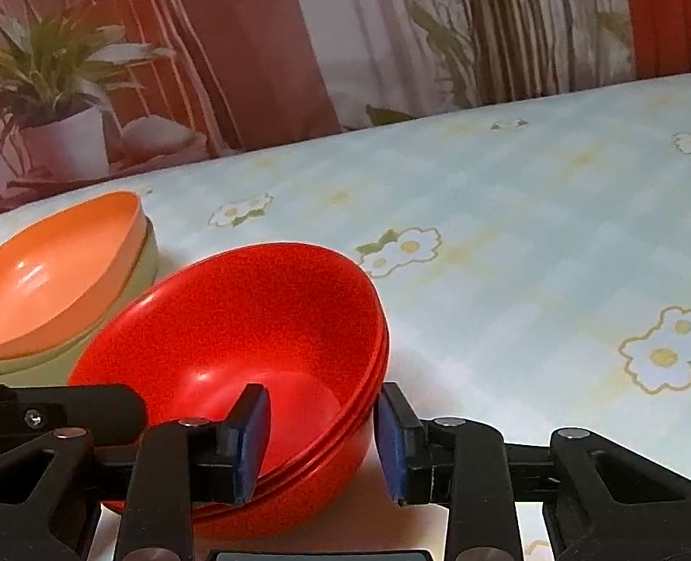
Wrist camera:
Input: Compute the depth of the spot at pixel (393, 320) in camera coordinates. Answer in cm.
Output: approximately 25.5 centimeters
Input: Say which is nearer to the lens: the spot at pixel (190, 315) or the spot at pixel (49, 405).
Output: the spot at pixel (49, 405)
Input: How far away does the spot at pixel (511, 195) sit from the point where this was shot? Answer in cm.
Output: approximately 30.7 centimeters
Input: I need to know which is nearer the camera, the spot at pixel (80, 405) or the spot at pixel (170, 379).
Output: the spot at pixel (80, 405)
Input: I'd like the distance from the camera to the spot at pixel (505, 320). Answer in cm.
Output: approximately 23.4 centimeters
